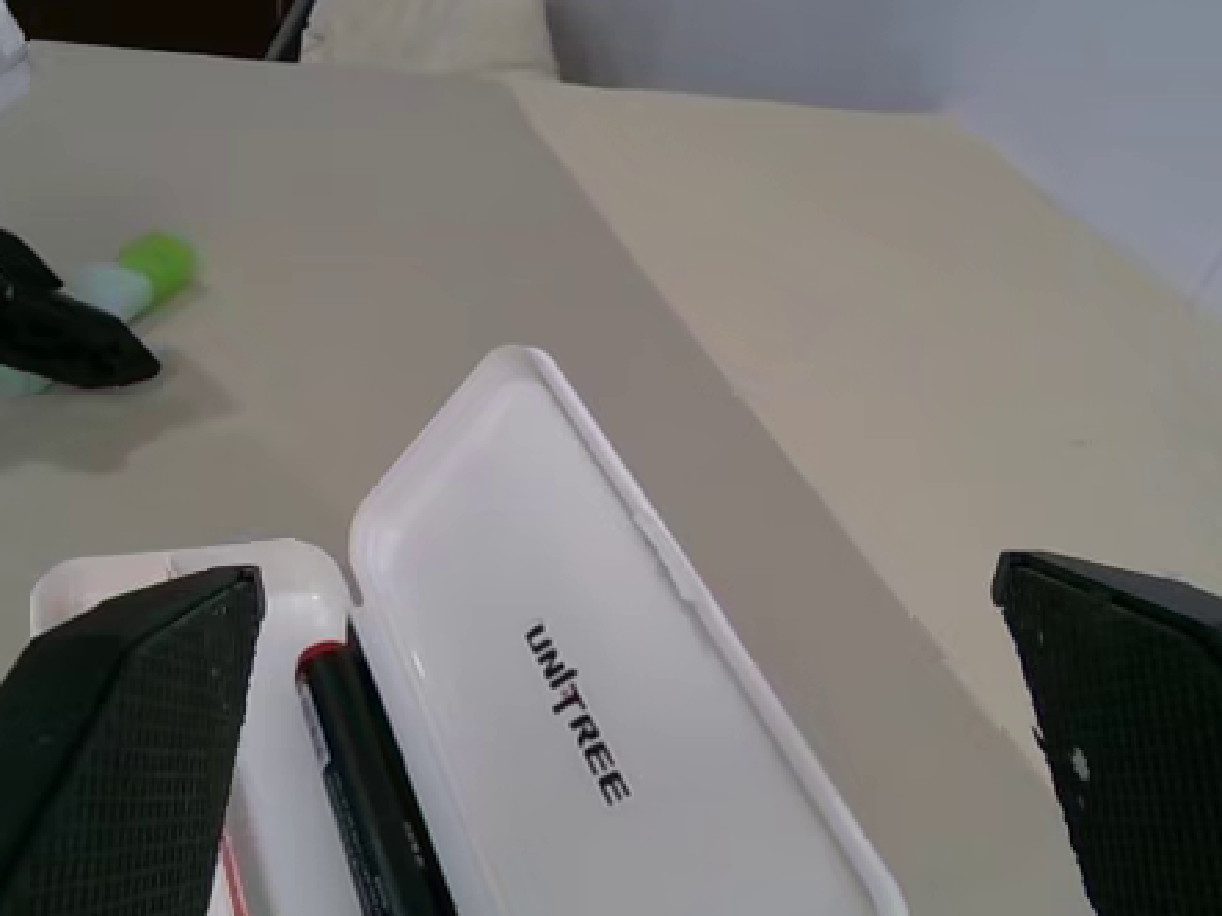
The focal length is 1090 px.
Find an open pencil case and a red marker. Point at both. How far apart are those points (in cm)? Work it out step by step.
Open pencil case: pixel (616, 773), depth ~ 24.4 cm
Red marker: pixel (393, 873), depth ~ 25.6 cm
Offset across the image ~ 5.8 cm
Depth offset = 25.6 - 24.4 = 1.2 cm
Distance = sqrt(offset across the image**2 + depth offset**2) = sqrt(5.8**2 + 1.2**2) = 5.9 cm
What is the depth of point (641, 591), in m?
0.252
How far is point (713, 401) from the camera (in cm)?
47.1
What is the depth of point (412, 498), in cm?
32.2
